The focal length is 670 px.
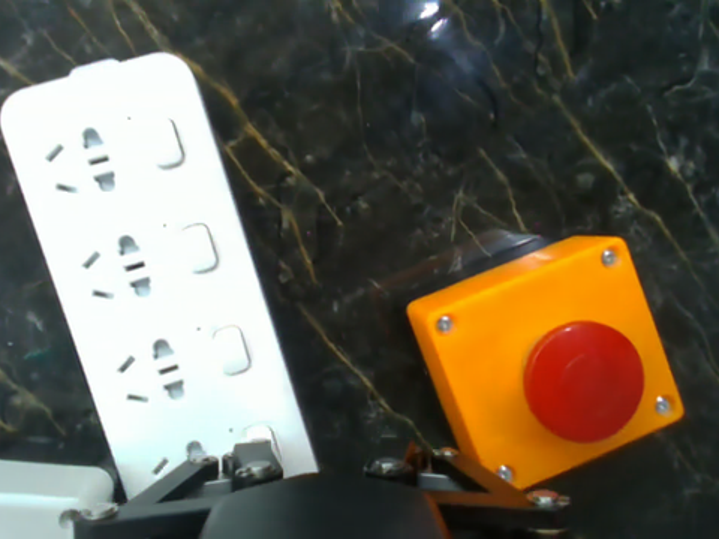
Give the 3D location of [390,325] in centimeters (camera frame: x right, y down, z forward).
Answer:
(1.4, 2.5, 30.2)

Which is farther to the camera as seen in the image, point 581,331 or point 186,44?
point 186,44

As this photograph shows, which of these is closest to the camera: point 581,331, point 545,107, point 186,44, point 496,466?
point 581,331

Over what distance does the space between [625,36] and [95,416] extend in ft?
0.94

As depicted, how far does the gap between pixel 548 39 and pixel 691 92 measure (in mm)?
72

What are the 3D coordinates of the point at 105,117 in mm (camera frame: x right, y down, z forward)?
(-96, -57, 252)

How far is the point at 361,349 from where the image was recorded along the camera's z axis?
301mm

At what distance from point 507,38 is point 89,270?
7.99 inches

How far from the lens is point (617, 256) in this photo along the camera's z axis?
24.7 cm

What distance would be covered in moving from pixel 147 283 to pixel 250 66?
4.04 inches

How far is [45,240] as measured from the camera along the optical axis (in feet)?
0.82

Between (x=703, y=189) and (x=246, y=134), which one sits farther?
(x=703, y=189)

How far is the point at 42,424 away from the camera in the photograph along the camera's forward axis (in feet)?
0.93

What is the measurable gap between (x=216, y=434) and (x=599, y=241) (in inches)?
6.43

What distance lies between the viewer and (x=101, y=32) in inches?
10.90

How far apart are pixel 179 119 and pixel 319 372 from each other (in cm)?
12.3

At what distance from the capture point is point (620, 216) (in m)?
0.32

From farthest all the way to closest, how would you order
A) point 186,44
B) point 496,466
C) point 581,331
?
point 186,44, point 496,466, point 581,331

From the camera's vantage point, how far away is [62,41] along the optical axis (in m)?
0.28

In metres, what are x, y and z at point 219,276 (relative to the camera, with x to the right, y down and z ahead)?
(-0.055, 0.003, 0.263)

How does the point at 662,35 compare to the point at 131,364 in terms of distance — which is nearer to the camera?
the point at 131,364

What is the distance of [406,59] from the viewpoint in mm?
297

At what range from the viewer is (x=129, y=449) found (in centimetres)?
26.1
